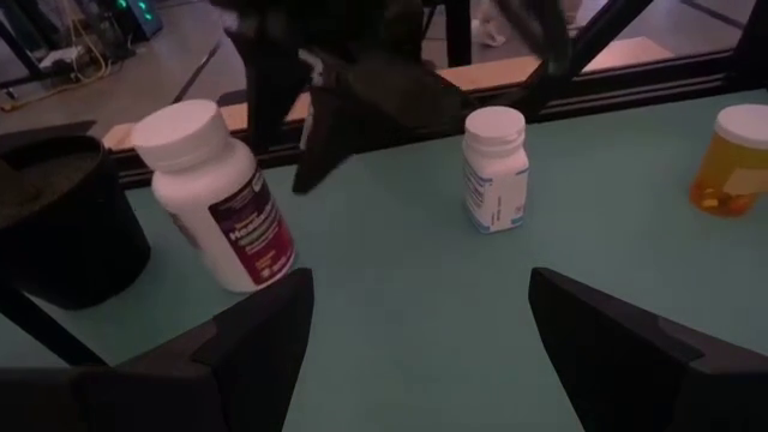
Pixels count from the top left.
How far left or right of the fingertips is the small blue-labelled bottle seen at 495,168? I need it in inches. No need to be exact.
Right by 2 in.
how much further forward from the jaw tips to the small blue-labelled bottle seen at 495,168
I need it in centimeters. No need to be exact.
15 cm.
